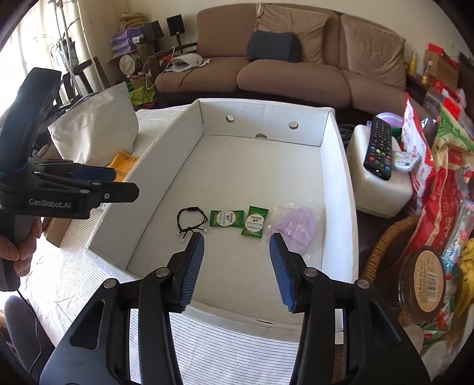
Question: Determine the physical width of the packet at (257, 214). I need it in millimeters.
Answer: 30mm.

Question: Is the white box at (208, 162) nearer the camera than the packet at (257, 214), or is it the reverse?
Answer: The packet.

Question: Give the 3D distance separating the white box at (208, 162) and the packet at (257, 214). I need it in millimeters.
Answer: 170mm.

